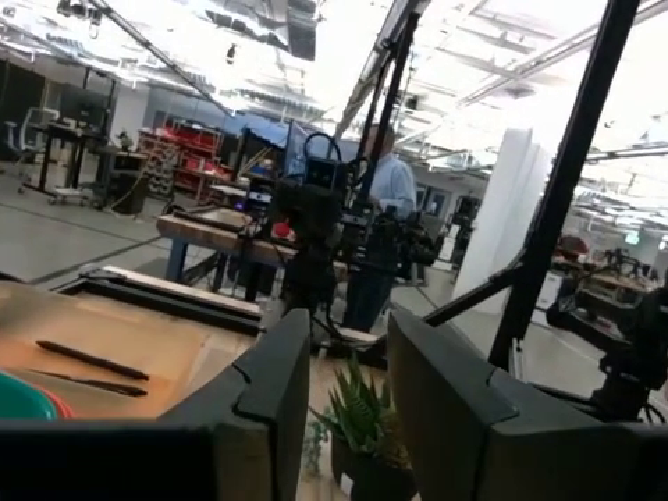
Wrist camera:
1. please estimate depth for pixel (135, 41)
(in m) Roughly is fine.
~5.3 metres
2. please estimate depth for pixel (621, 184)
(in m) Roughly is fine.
~4.9 metres
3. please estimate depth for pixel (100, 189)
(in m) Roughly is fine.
~5.4 metres
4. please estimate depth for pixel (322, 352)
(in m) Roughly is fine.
~0.8 metres
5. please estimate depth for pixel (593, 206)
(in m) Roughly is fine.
~5.0 metres
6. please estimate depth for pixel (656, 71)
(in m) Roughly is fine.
~3.9 metres
